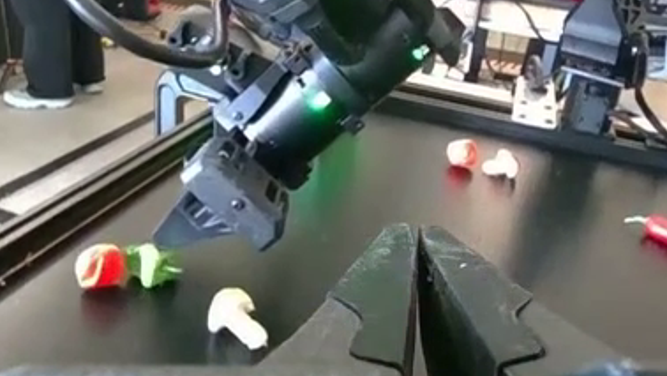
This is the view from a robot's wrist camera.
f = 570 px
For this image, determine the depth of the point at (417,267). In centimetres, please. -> 8.7 cm
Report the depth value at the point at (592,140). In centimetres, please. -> 61.2 cm
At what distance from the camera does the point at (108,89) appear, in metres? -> 3.083 m
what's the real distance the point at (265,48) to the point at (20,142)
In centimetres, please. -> 250.4 cm
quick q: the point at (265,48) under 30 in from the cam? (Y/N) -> Y
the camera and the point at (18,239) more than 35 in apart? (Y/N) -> N
